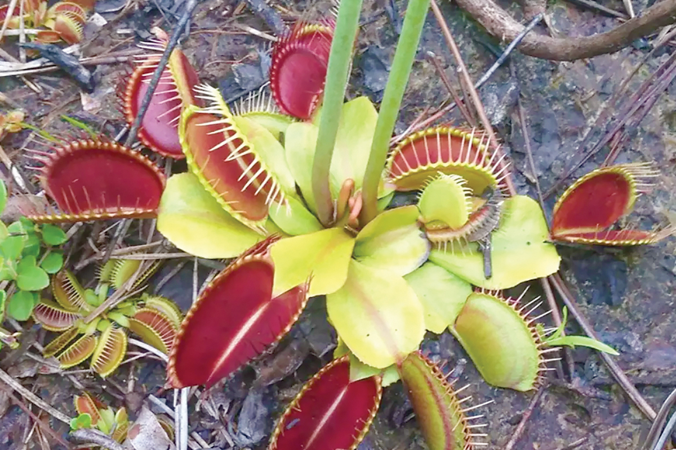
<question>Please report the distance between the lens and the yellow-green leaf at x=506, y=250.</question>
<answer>6.6 inches</answer>
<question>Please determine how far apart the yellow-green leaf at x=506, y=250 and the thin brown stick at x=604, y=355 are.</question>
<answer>1.0 inches</answer>
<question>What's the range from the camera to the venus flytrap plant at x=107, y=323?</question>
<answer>6.6 inches</answer>
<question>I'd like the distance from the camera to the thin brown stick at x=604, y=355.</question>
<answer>6.6 inches</answer>
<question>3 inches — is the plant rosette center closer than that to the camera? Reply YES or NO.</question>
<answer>NO</answer>
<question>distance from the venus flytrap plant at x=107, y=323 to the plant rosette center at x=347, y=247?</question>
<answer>1.8 inches</answer>
